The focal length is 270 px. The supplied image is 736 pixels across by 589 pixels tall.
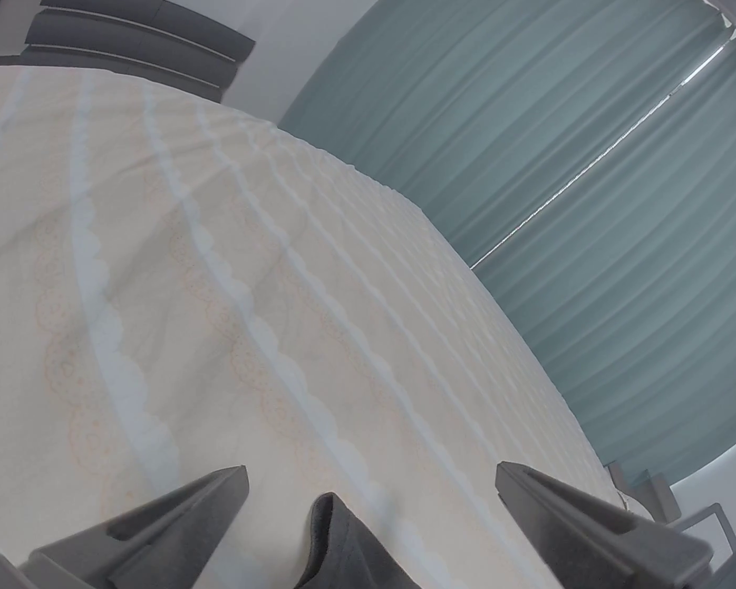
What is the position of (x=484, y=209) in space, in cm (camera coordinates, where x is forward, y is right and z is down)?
(124.7, 55.4, -42.0)

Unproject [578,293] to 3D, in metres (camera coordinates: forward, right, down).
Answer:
(1.068, 0.962, -0.036)

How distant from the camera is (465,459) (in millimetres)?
196

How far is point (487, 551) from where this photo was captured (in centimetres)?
13.6

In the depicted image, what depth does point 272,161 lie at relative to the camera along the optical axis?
1.143 ft

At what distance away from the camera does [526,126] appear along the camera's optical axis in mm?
1096

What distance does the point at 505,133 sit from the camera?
1151 mm

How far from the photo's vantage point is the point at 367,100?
146.8cm

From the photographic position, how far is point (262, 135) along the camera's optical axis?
1.304ft

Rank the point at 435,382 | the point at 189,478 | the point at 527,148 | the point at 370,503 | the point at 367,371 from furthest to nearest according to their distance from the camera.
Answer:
the point at 527,148 > the point at 435,382 > the point at 367,371 > the point at 370,503 > the point at 189,478

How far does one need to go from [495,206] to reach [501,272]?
1.027 feet

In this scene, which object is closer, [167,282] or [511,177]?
[167,282]

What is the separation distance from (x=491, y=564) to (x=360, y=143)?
5.822 ft

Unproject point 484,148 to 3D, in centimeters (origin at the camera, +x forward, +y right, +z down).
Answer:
(121.1, 55.5, -72.5)

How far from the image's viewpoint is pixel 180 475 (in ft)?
0.241

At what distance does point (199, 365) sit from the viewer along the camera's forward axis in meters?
0.110

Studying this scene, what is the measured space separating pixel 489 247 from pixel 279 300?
127.2 centimetres

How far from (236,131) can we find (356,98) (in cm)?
151.1

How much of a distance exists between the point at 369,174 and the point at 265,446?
1614mm

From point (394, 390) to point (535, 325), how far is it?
49.57 inches

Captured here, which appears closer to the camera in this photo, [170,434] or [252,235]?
[170,434]

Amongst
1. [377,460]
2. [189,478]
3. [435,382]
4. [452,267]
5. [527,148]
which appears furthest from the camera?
[527,148]
